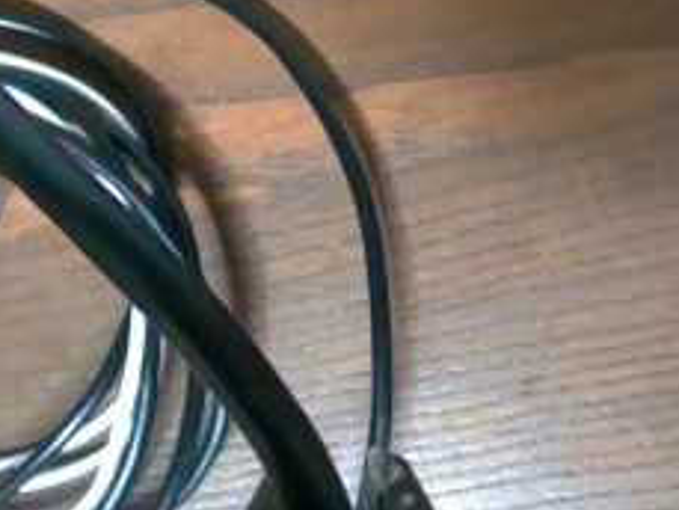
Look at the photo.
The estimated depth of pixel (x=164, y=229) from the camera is 23.3 cm.
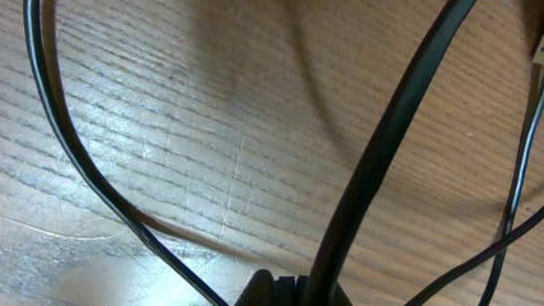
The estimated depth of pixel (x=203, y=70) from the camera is 16.2 cm.
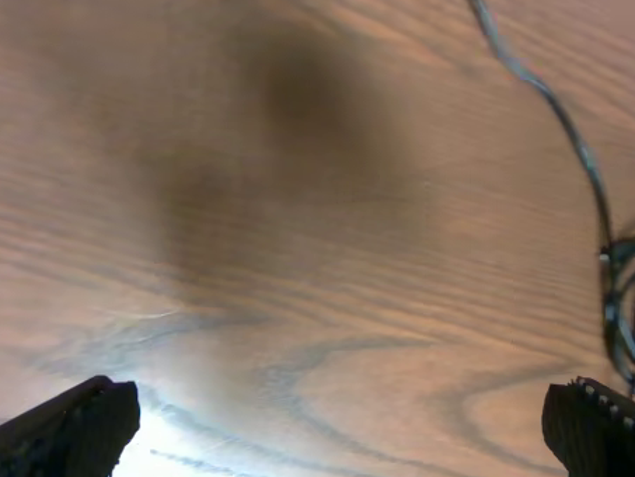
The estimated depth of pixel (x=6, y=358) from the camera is 23.3 cm.
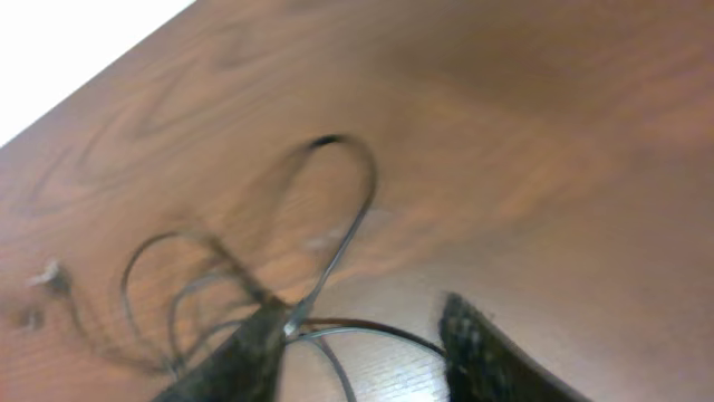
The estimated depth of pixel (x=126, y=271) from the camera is 39.1 cm.
